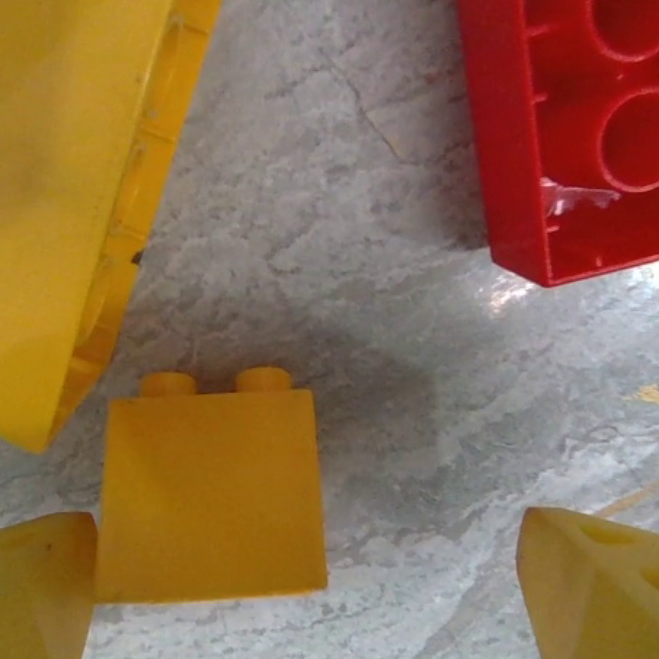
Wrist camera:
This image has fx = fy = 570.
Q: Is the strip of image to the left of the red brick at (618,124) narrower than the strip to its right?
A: no
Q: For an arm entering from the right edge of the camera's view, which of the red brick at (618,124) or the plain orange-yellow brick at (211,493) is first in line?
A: the red brick
